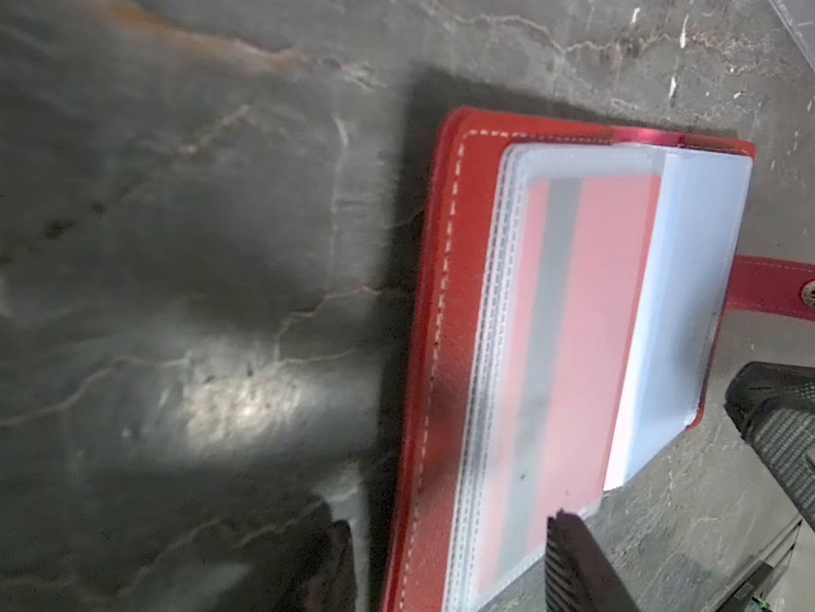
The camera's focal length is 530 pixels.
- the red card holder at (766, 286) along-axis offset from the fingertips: 4.6 inches
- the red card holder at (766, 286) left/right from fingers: right: 4.9 inches
